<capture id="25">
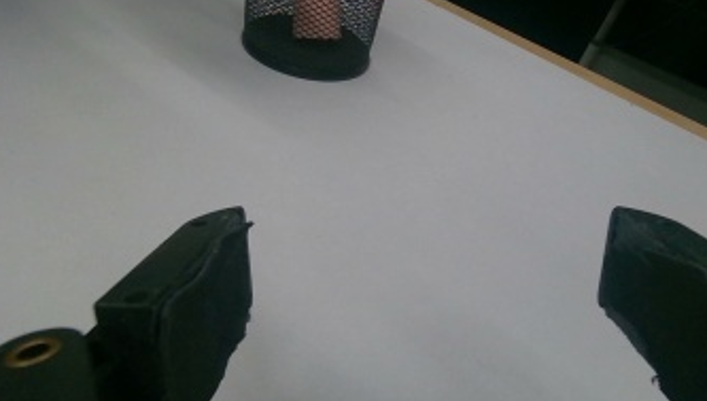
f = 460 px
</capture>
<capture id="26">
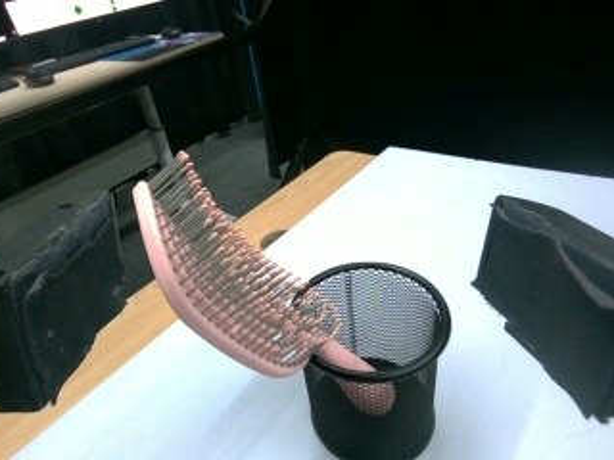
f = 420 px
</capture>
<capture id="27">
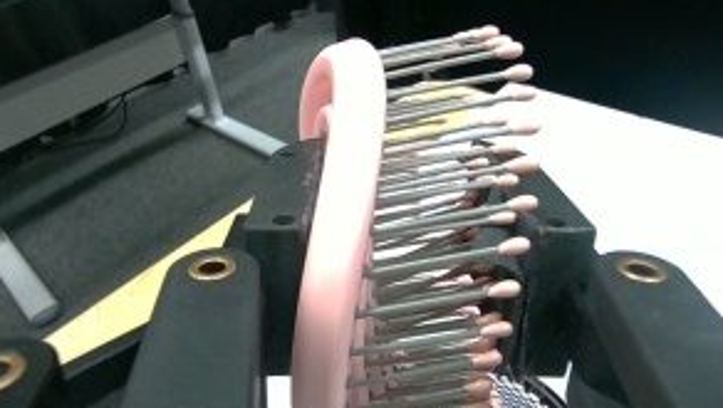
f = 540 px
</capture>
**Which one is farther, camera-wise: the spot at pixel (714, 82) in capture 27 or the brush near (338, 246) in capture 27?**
The spot at pixel (714, 82) in capture 27 is further away.

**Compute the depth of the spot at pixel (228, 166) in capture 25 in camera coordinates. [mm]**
The depth is 206 mm.

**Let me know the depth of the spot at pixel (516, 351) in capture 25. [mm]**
Maybe 161 mm.

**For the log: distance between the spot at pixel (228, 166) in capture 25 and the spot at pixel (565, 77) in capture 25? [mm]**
Somewhere around 304 mm.

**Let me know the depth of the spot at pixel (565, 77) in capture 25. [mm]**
It's 378 mm away.

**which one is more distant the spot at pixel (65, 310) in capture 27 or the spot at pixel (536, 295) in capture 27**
The spot at pixel (65, 310) in capture 27, it's more distant.

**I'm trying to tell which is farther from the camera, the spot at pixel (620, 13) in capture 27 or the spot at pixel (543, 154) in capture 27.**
The spot at pixel (620, 13) in capture 27, I'd say.

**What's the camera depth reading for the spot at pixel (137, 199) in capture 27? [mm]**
Close to 1579 mm.

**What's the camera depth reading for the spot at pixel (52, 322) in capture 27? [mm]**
1251 mm or so.

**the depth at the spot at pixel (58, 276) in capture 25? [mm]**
I'd say 150 mm.

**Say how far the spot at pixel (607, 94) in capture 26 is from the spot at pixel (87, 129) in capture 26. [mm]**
approx 1688 mm

